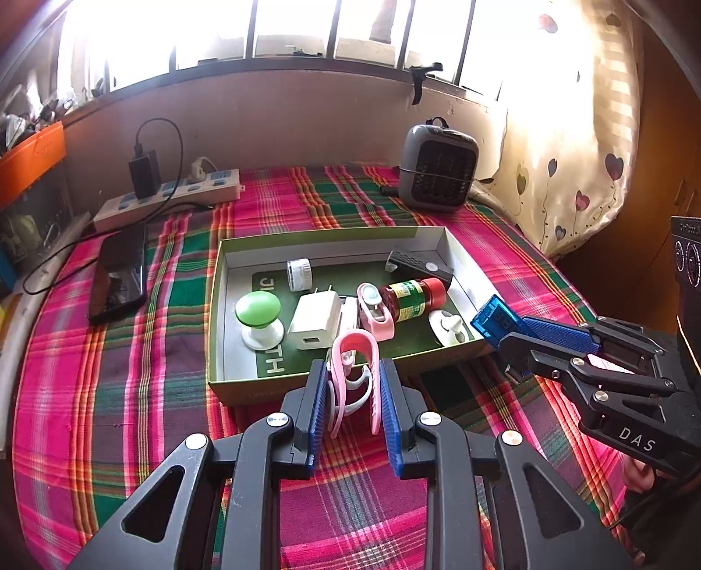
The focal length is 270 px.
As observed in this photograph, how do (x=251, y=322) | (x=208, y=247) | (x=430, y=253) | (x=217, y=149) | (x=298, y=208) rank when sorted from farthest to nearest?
(x=217, y=149) > (x=298, y=208) > (x=430, y=253) > (x=208, y=247) > (x=251, y=322)

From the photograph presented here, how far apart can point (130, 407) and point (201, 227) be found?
0.229 metres

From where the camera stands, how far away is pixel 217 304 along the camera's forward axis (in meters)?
0.192

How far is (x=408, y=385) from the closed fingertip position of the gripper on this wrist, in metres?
0.081

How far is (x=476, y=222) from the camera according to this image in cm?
40.4

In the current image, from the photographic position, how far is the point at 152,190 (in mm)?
303

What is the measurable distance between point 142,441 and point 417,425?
0.605ft

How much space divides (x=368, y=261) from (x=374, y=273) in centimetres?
1.8

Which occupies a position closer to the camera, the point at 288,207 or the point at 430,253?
the point at 430,253

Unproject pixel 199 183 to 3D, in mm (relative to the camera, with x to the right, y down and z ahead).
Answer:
(-229, -174, 338)

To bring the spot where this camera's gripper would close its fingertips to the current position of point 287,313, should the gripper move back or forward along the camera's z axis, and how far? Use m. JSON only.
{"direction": "forward", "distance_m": 0.091}

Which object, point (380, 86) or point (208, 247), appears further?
point (380, 86)

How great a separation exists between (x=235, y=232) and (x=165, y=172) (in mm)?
258

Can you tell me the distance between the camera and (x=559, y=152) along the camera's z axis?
1.284 ft

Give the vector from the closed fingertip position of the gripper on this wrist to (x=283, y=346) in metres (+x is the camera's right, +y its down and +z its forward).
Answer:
(-0.050, 0.002, 0.068)

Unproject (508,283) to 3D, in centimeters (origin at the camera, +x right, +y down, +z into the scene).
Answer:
(20.0, -1.9, 29.8)

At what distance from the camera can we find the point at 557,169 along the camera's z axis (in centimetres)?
41.4

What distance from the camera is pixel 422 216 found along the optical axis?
1.250 ft

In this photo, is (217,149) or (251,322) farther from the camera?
(217,149)

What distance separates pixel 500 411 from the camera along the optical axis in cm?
18.0

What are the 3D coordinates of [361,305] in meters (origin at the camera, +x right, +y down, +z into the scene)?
(0.009, 0.006, 0.214)

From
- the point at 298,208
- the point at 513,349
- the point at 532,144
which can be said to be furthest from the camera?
the point at 532,144

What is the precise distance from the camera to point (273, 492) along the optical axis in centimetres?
5.3

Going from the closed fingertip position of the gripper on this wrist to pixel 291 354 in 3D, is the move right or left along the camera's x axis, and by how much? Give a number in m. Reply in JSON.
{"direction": "left", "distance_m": 0.044}

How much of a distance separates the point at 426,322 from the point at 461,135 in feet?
0.944

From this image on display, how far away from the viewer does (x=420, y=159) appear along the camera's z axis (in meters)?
0.335

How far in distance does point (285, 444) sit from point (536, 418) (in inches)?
8.55
